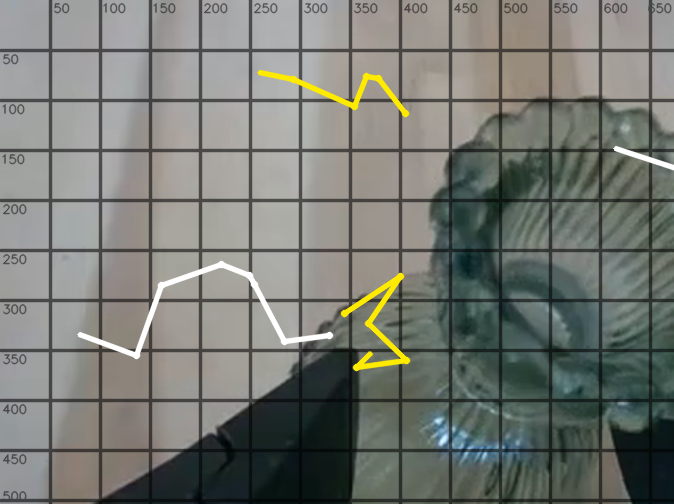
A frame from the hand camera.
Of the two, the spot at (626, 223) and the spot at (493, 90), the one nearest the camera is the spot at (626, 223).
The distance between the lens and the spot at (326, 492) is nine centimetres.
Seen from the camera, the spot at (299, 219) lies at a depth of eighteen centimetres.
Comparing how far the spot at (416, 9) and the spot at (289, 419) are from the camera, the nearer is the spot at (289, 419).
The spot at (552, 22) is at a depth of twenty-two centimetres.
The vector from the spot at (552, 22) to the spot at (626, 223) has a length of sixteen centimetres.
